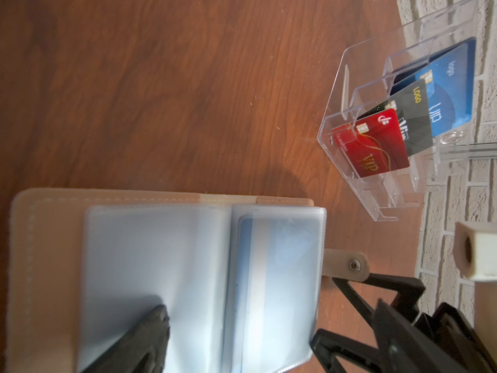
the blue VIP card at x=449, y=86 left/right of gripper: right
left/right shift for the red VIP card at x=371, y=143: right: 9 centimeters
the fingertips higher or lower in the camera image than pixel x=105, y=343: higher
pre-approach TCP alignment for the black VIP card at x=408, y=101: right: 12 centimeters, up: 7 centimeters
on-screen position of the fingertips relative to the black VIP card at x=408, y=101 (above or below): below
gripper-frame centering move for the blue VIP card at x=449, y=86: right: 15 centimeters, up: 8 centimeters
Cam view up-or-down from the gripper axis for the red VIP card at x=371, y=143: up
